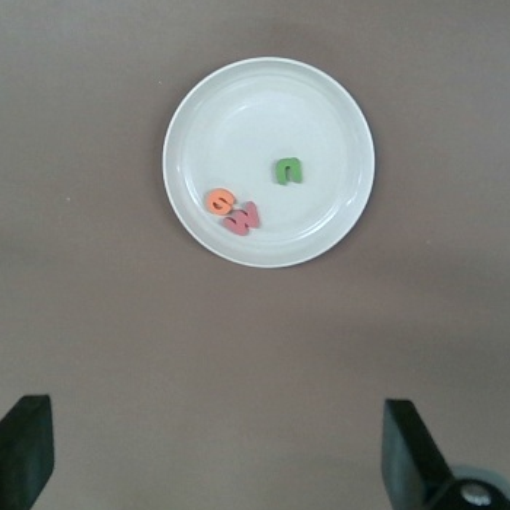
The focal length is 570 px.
distance from camera to the plate seen at x=258, y=112: 54 cm
wrist-cam fingertip alignment to the plate seen at x=258, y=112: 1 cm right, 10 cm up
